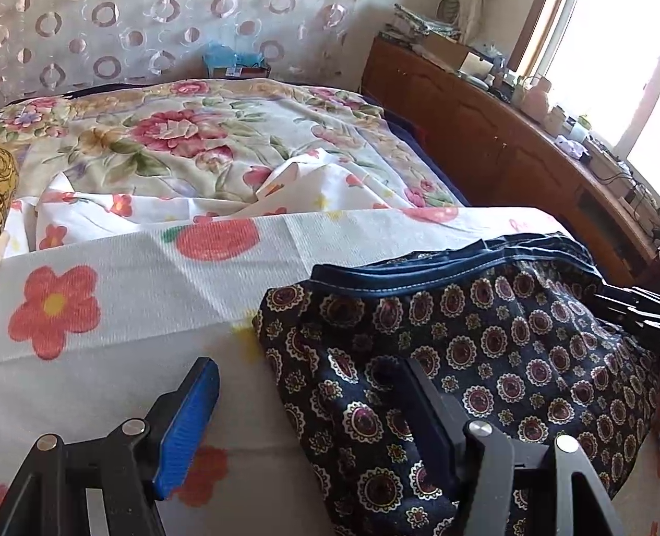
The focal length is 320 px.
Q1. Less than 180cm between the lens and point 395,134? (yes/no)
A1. yes

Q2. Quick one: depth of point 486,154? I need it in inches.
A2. ~49.7in

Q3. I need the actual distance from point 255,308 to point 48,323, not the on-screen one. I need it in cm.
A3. ~9.9cm

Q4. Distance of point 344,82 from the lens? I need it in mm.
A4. ~1800mm

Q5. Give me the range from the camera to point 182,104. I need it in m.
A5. ~0.788m

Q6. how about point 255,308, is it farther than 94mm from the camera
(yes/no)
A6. yes

